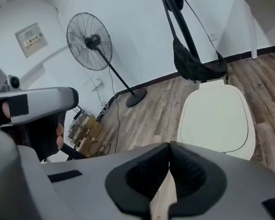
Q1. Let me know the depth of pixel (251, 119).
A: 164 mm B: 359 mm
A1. A

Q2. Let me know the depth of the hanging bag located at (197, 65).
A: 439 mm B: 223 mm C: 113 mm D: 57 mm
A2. A

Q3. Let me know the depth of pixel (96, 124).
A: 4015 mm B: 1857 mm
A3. B

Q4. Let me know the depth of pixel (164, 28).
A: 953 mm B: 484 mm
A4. A

